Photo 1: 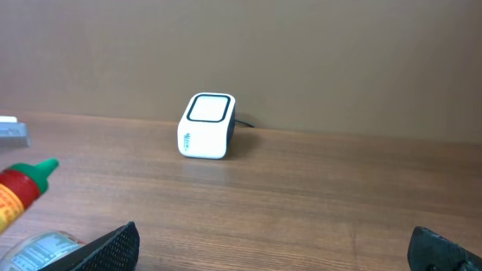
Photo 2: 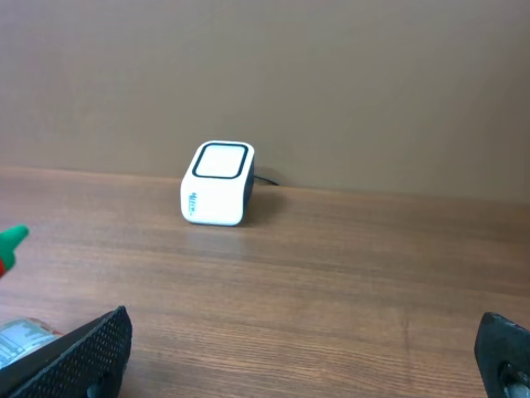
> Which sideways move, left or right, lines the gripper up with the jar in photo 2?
left
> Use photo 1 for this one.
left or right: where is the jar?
left
